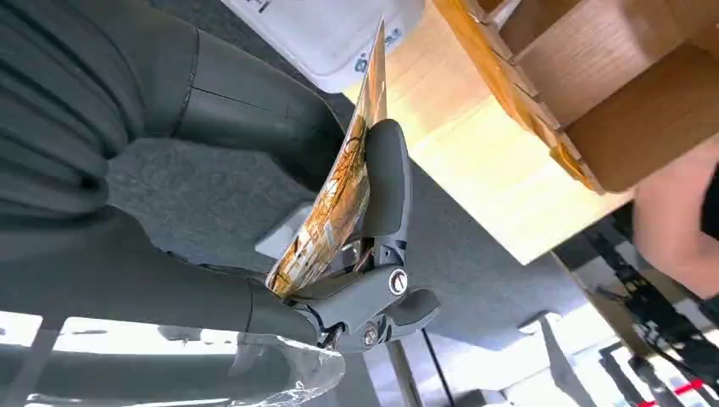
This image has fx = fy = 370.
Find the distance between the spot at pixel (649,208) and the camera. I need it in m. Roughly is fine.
0.50 m
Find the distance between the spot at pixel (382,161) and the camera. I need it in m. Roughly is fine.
0.13 m
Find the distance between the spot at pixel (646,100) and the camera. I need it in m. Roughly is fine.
0.23 m
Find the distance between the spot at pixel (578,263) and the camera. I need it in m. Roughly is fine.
2.36 m
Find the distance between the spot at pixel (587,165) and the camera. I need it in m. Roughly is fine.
0.23 m
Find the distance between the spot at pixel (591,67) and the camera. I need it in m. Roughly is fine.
0.23 m
